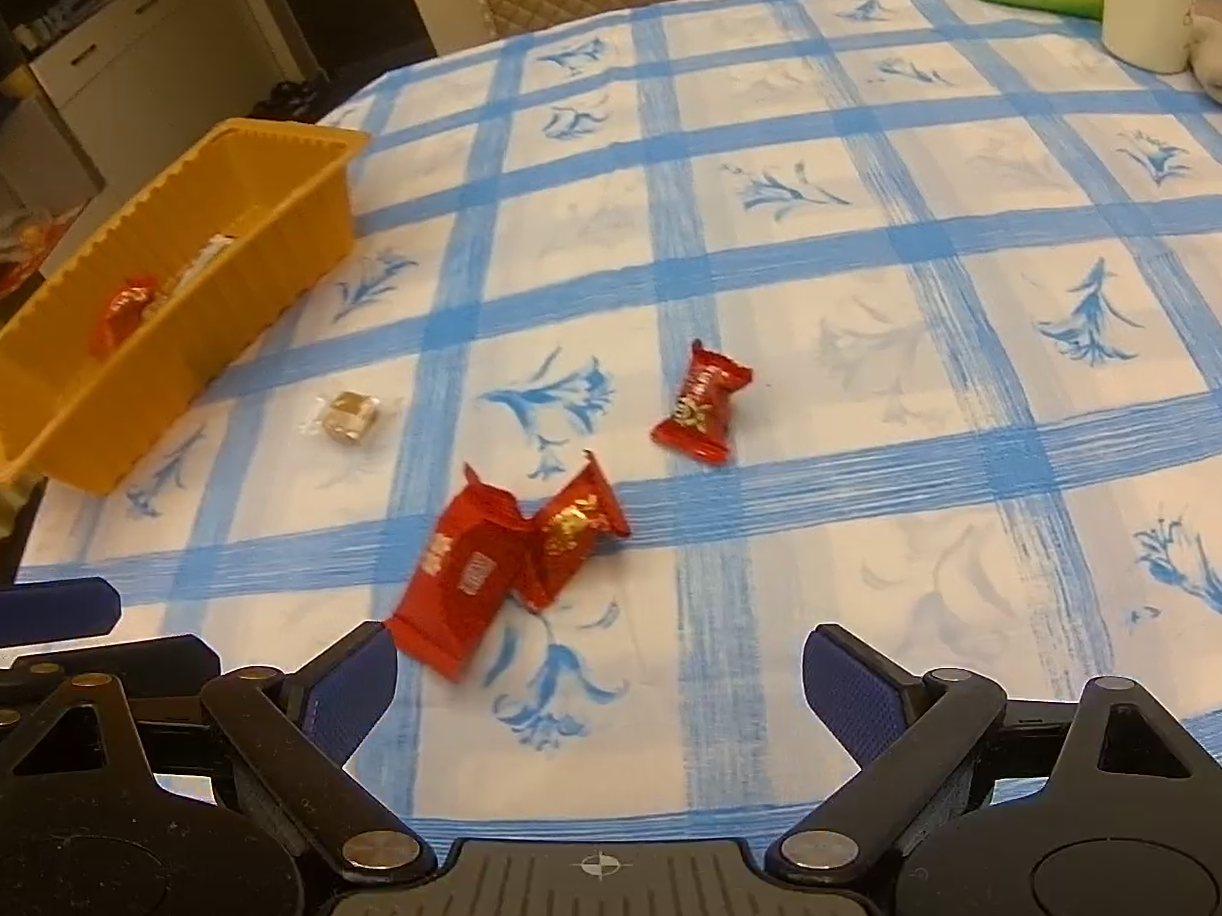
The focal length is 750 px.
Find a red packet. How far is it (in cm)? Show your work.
Pixel: (698, 424)
Edges: (685, 453), (729, 358)
Size in pixels = √((729 − 685)² + (453 − 358)²) = 105 px
Real size ≈ 3.8 cm
Distance from the camera = focal length × real size ÷ size in pixels = 750 × 3.8 ÷ 105 = 27.1 cm
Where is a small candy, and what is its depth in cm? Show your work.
Pixel: (481, 541)
Edges: (418, 659), (508, 493)
Size in pixels = √((508 − 418)² + (659 − 493)²) = 189 px
Real size ≈ 6.3 cm
Distance from the camera = focal length × real size ÷ size in pixels = 750 × 6.3 ÷ 189 = 25.0 cm
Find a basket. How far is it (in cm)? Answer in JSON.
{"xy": [64, 415], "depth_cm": 29.6}
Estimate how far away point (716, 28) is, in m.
0.496
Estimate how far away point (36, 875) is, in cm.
4.2
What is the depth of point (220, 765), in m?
0.078
